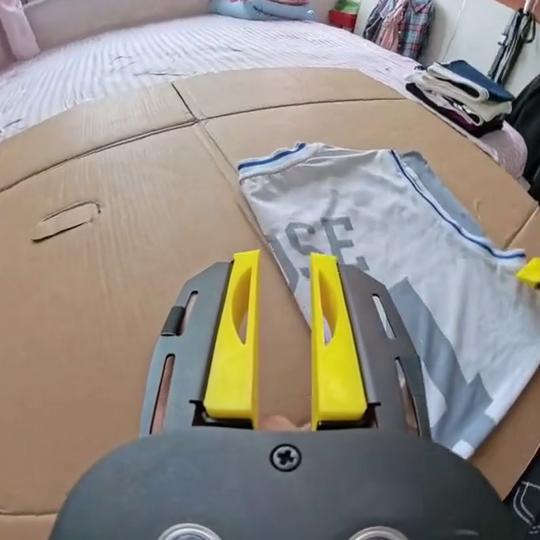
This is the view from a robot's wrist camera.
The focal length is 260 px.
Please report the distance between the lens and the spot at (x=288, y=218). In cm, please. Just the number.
43.9
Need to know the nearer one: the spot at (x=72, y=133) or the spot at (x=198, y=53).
spot at (x=72, y=133)
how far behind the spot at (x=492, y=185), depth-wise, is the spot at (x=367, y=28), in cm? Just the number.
153.0
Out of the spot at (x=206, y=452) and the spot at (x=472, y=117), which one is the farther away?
spot at (x=472, y=117)
